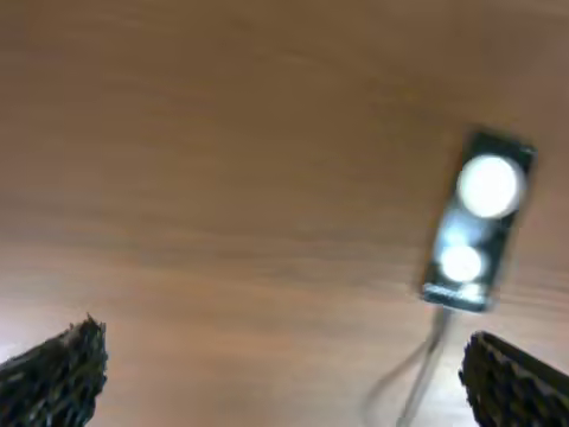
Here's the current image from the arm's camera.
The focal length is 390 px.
camera-to-spot at column 435, row 407 distance: 36 centimetres
estimated 3D distance, the spot at column 435, row 407 to the spot at column 403, row 282: 13 centimetres
the spot at column 218, row 121 distance from lens: 30 centimetres
